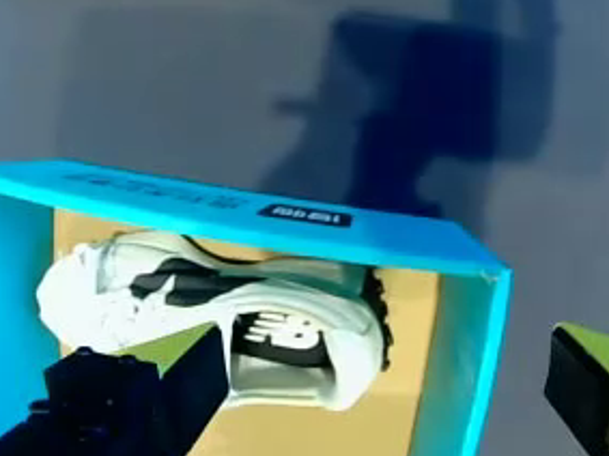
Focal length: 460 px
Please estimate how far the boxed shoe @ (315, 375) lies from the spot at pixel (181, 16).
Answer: 0.303 metres
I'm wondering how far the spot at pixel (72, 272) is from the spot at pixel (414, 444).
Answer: 0.310 metres
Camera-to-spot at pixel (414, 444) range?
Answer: 0.359 metres
